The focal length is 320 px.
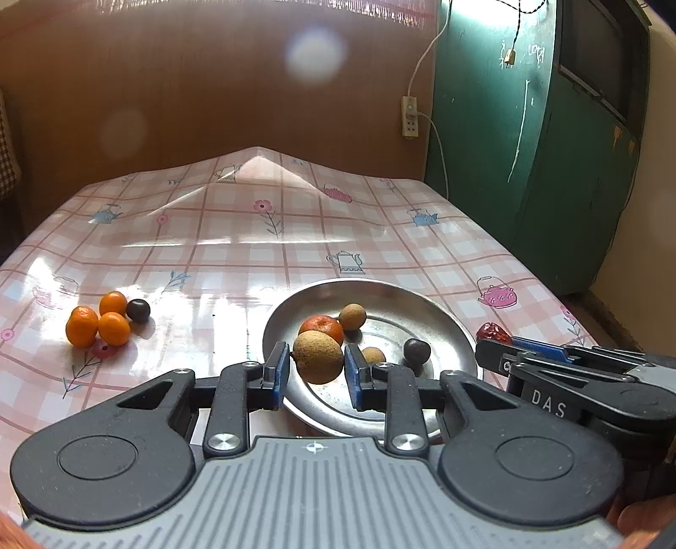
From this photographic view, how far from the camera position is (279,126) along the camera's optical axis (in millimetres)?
874

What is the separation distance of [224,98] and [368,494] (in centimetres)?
97.5

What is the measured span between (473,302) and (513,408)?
30.1cm

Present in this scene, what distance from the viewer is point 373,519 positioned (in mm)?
40

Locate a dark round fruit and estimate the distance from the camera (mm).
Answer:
(416, 351), 250 mm

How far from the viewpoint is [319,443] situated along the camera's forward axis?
61mm

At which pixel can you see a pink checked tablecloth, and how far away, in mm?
[237,254], 373 mm

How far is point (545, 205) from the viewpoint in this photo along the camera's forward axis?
2.220ft

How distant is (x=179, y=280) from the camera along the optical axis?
1.042 feet

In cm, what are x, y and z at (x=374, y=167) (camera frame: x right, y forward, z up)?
(17.8, 101.3, 36.7)

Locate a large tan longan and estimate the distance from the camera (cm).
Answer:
[318,357], 13.5 cm

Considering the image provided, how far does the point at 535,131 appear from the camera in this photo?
1.906ft

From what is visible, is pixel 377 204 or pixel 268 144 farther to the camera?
pixel 268 144

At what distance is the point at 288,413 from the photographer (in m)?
0.206

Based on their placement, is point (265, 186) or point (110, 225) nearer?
point (110, 225)

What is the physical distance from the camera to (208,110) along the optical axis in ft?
2.590

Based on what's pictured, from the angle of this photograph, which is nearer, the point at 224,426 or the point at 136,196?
the point at 224,426

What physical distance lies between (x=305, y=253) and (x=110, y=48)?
2.961 feet

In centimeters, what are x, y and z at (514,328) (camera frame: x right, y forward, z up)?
(21.6, 30.2, -6.0)

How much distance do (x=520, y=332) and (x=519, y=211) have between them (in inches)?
21.25
